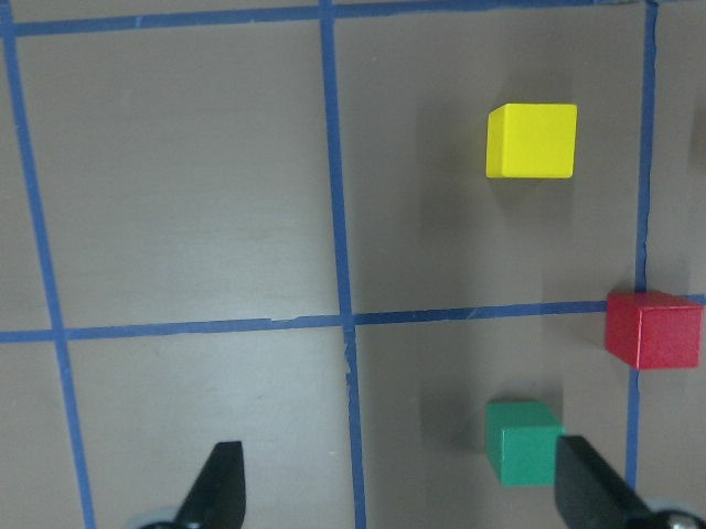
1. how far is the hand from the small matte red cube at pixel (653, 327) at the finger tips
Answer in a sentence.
The fingertips are 29.6 centimeters from the small matte red cube at pixel (653, 327).
